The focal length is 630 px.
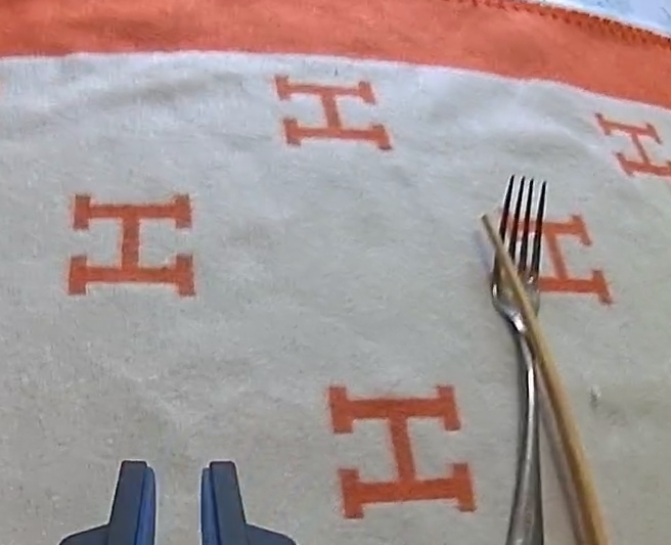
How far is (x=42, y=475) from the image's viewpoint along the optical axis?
0.570ft

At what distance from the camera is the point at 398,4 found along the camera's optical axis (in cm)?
33.2

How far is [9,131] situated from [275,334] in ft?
0.477

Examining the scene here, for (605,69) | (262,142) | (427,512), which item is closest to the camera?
(427,512)

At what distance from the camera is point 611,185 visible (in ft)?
0.957

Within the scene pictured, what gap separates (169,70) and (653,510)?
0.914 feet

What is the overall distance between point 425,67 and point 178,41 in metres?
0.122

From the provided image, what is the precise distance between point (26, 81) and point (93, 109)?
0.041 meters

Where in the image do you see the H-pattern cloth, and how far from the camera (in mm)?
[95,464], 180 mm

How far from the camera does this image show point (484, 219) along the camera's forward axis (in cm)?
26.0

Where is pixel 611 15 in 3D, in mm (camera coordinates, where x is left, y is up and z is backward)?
(-206, 180, -395)

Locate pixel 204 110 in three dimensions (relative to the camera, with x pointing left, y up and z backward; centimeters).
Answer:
(5.5, 7.1, -26.3)

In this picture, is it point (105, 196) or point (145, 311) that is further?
point (105, 196)

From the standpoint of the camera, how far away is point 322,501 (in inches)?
7.49

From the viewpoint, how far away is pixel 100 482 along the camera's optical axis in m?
0.177

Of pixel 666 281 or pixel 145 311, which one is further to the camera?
pixel 666 281

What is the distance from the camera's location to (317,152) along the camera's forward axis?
26.2 cm

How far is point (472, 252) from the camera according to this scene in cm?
25.1
